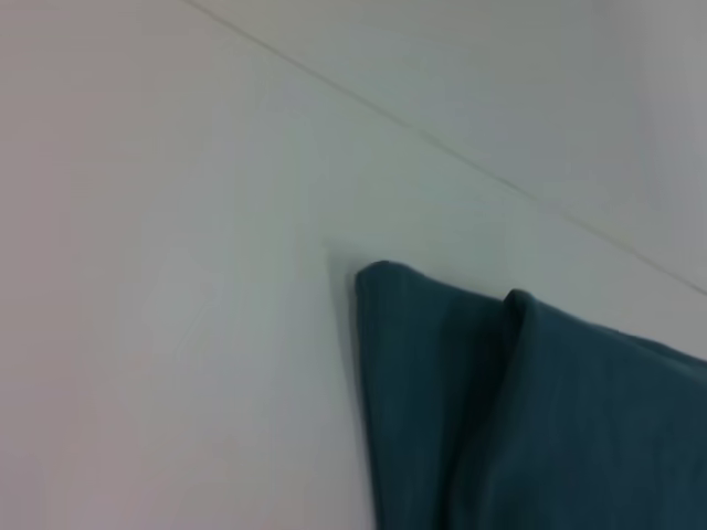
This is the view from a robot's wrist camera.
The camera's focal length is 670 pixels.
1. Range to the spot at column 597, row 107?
0.458 metres or so.
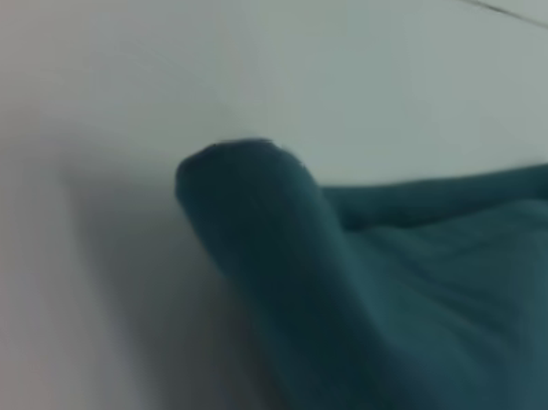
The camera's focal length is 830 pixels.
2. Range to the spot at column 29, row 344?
0.213 metres or so.
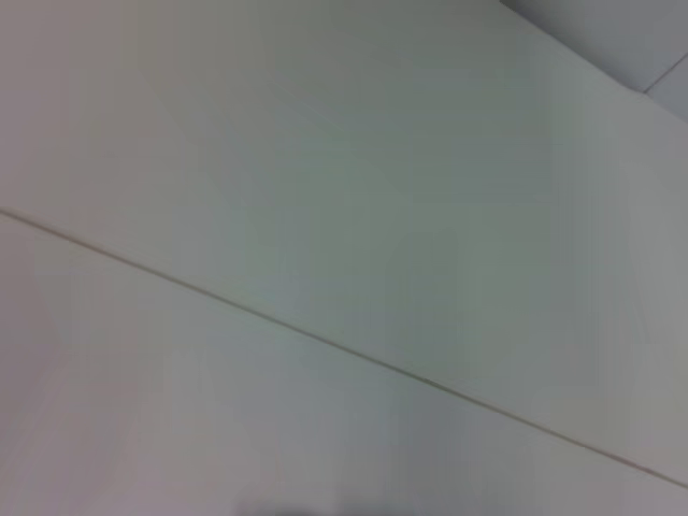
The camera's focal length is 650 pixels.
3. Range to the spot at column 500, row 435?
0.371 metres or so.
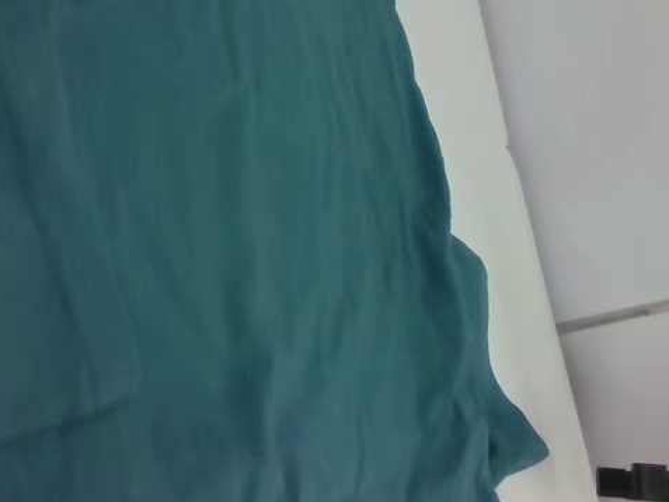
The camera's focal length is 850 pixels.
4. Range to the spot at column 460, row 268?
0.559 metres or so.
